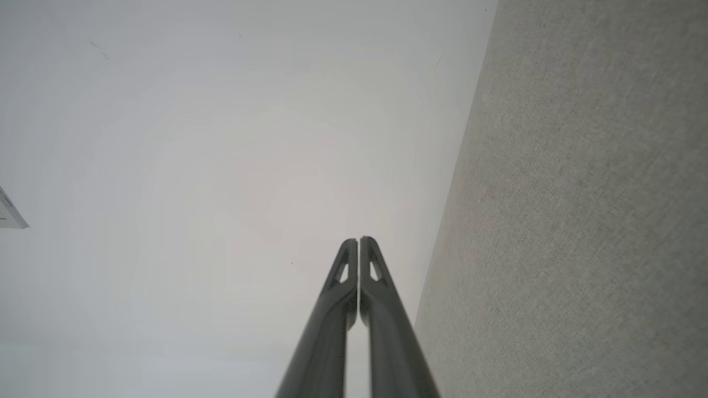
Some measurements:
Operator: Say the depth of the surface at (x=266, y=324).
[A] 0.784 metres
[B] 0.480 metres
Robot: [A] 0.784 metres
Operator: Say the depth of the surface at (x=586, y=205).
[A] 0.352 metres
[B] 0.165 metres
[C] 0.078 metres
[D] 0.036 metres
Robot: [B] 0.165 metres
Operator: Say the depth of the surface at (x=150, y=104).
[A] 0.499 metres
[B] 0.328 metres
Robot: [A] 0.499 metres
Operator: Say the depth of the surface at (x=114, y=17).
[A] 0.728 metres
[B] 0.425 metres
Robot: [B] 0.425 metres
